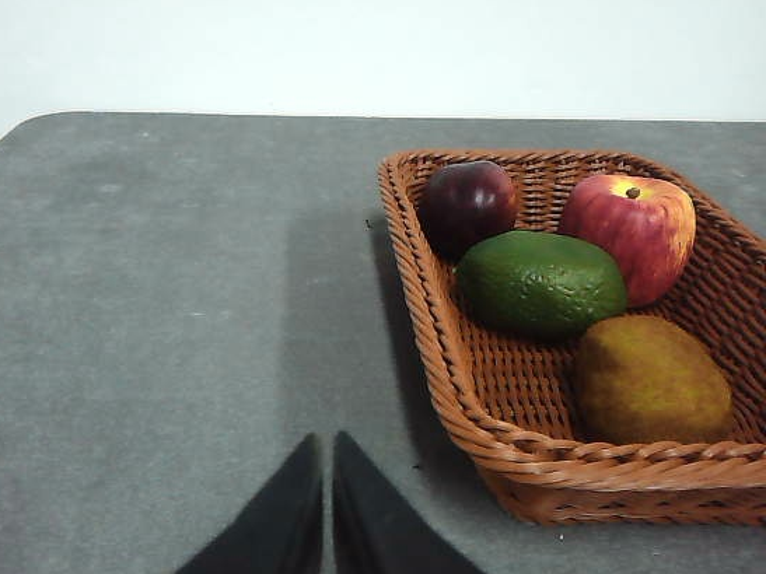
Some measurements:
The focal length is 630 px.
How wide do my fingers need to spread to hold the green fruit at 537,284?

5.5 centimetres.

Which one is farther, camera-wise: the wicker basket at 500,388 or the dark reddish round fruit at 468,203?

The dark reddish round fruit.

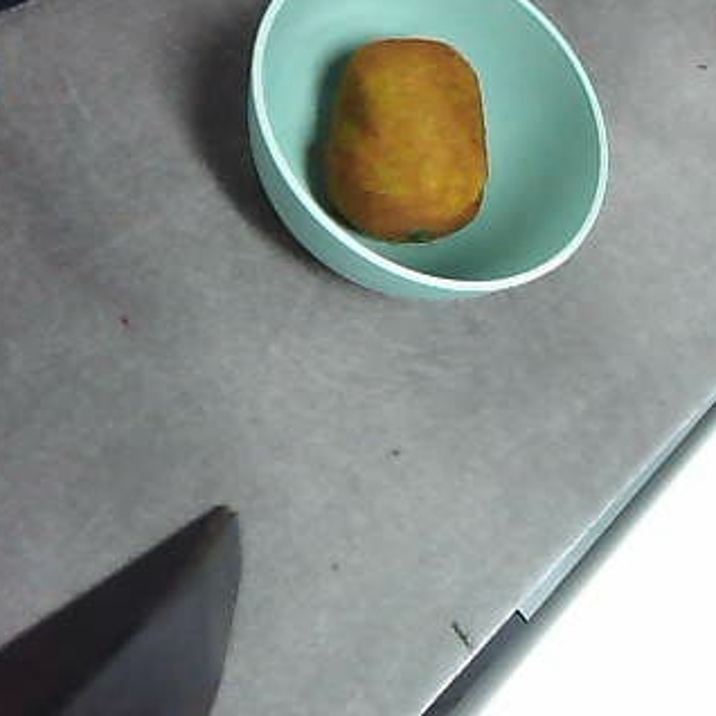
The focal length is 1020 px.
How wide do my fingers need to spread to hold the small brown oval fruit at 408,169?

5.2 centimetres.

